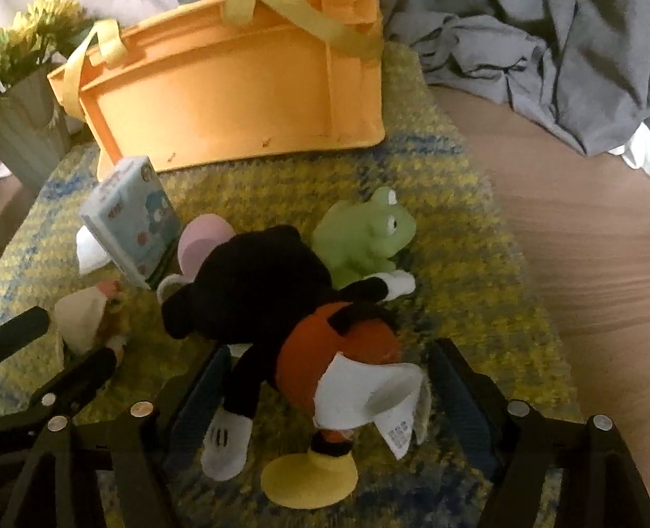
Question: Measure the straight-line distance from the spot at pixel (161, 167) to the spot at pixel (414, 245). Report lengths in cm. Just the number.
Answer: 22.9

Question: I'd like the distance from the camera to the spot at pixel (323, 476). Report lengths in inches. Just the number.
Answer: 4.0

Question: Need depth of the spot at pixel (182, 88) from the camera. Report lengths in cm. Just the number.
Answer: 21.0

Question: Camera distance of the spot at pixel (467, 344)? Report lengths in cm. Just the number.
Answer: 14.9

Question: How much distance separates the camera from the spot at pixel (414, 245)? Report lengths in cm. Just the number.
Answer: 19.2

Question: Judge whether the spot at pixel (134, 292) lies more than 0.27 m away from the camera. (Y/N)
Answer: N.

